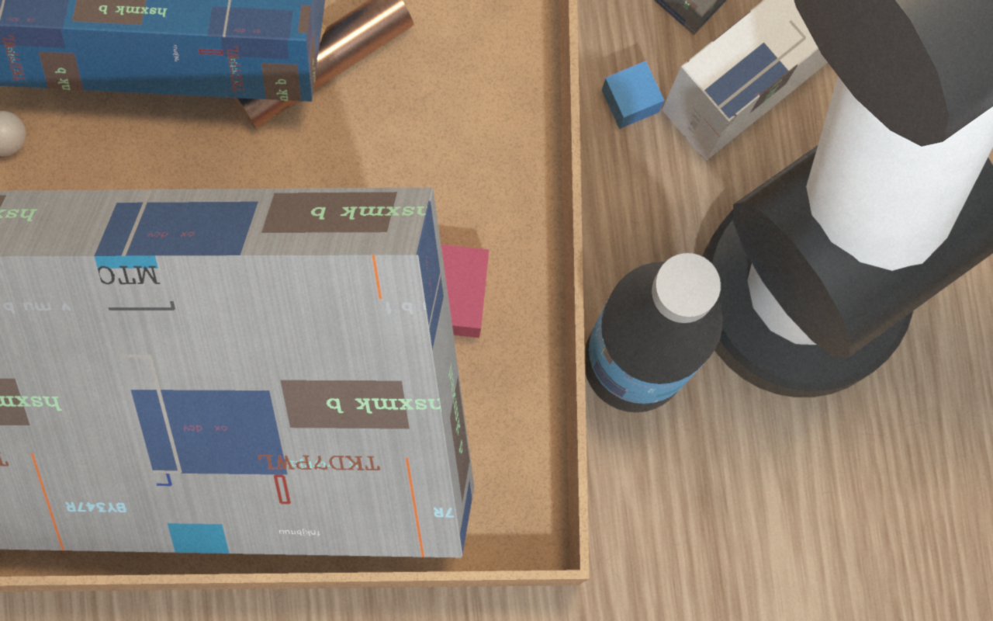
Of the surface at (370, 99) and the bottle @ (655, 333), the shallower in depth is the bottle @ (655, 333).
In terms of distance to the camera, between the surface at (250, 276) and the surface at (479, 549) the larger belongs to the surface at (479, 549).
From the lens, the block @ (632, 95) is about 118.6 cm away.
The distance from the camera to the surface at (830, 372) is 115.3 cm.
Looking through the camera, the surface at (399, 149) is about 119.9 cm away.
The distance separating the surface at (783, 397) and the bottle @ (655, 333) is roughly 20.0 cm.
